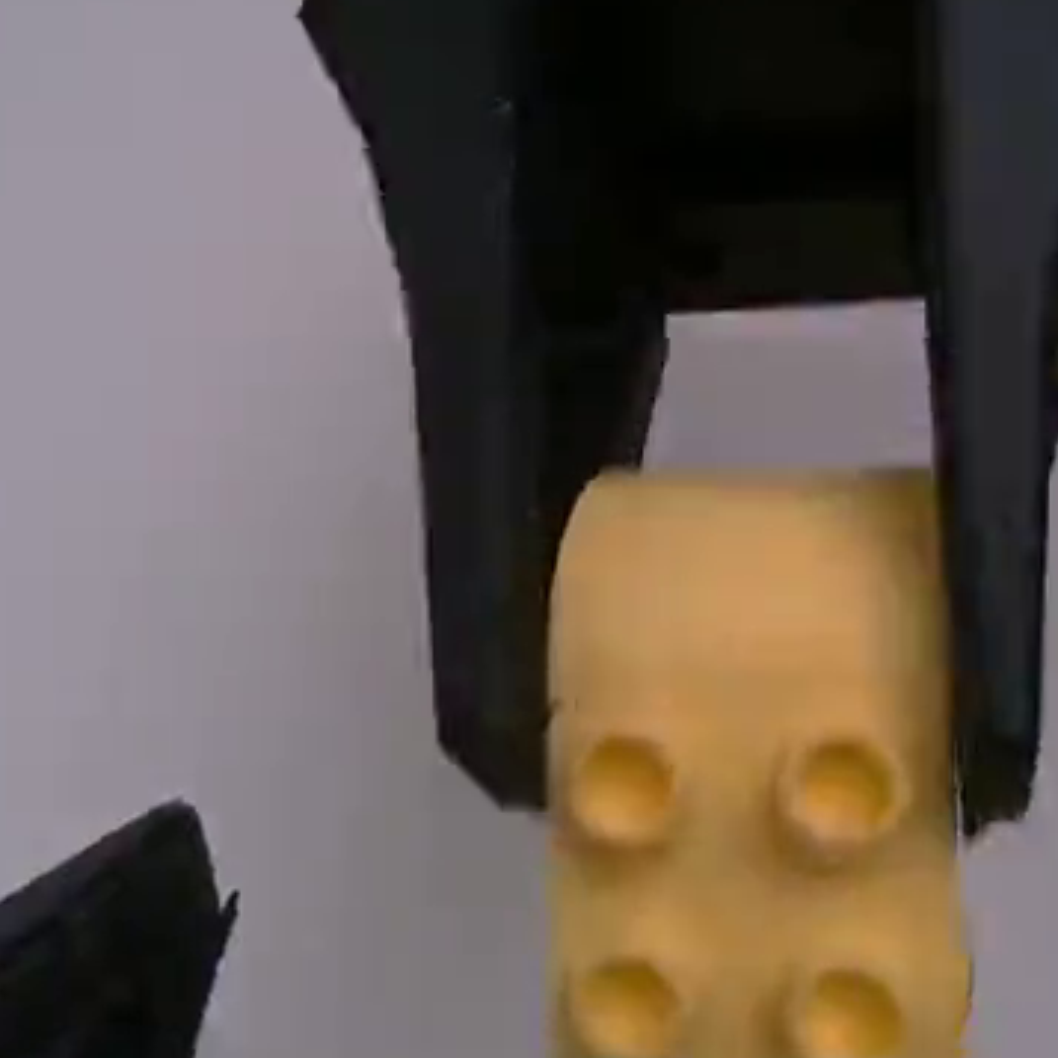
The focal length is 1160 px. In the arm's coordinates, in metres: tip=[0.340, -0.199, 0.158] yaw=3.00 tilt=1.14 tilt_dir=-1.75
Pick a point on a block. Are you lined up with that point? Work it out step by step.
Block: at (760, 760)
Spot straight below the gripper: (701, 863)
Offset right in the picture ~ 0.003 m
Offset up in the picture ~ 0.001 m
Picture right, in the arm's axes = (cos(yaw), sin(yaw)) = (cos(3.00), sin(3.00)) = (-0.990, 0.141)
Picture up, in the arm's axes = (-sin(yaw), cos(yaw)) = (-0.141, -0.990)
Move = offset right * picture right + offset up * picture up = 0.003 * (-0.990, 0.141) + 0.001 * (-0.141, -0.990) = (-0.003, -0.001) m
Target = tip + move = (0.340, -0.199) + (-0.003, -0.001) = (0.337, -0.200) m
Distance to move = sqrt((-0.003)**2 + (-0.001)**2) = 0.003 m
Lined up (within 0.02 m)? 0.003 < 0.02, so yes
